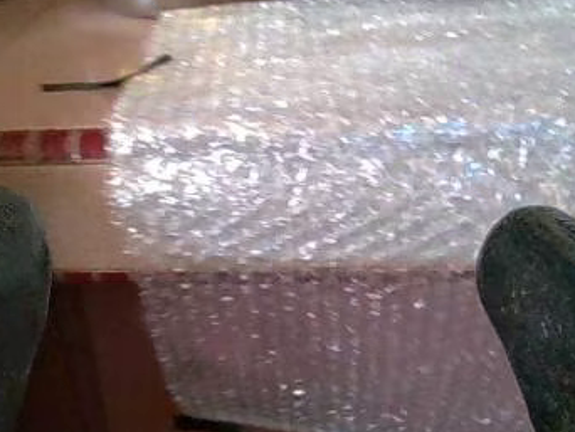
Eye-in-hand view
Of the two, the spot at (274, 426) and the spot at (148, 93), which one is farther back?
Farther: the spot at (274, 426)
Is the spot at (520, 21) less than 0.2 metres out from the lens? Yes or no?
no
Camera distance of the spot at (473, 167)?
The spot at (473, 167) sits about 0.291 metres away.
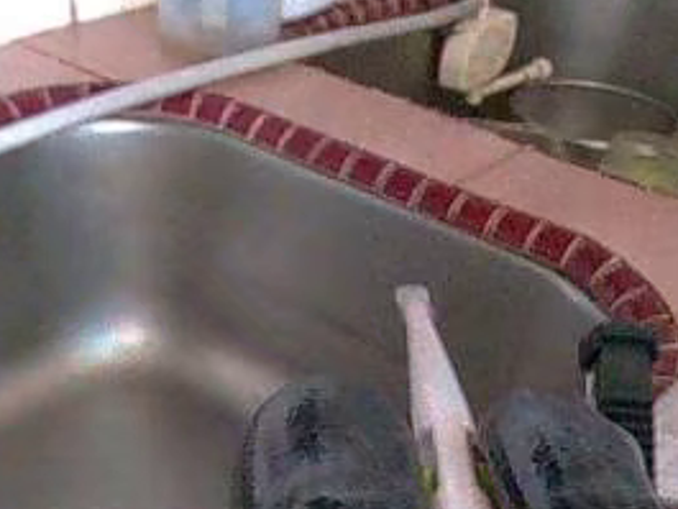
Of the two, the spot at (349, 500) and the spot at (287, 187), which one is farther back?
Farther: the spot at (287, 187)
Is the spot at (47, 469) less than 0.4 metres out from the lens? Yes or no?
no
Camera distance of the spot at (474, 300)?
The spot at (474, 300) sits about 0.460 metres away.
